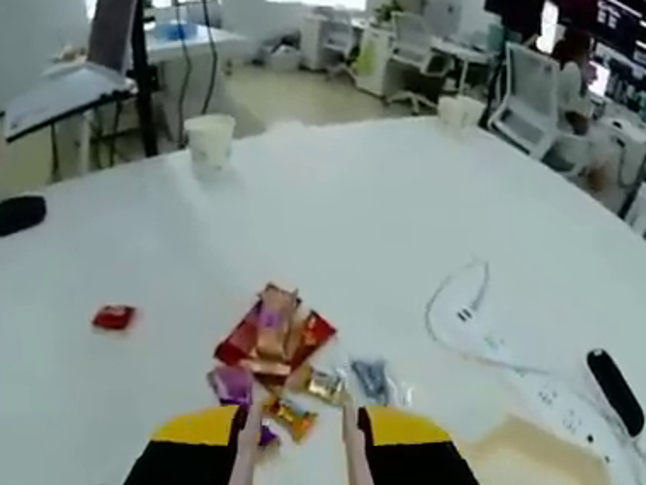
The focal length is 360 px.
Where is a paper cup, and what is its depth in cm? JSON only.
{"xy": [211, 133], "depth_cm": 48.0}
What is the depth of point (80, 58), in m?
1.50
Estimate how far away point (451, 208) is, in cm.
51.4
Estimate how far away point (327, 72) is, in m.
4.20
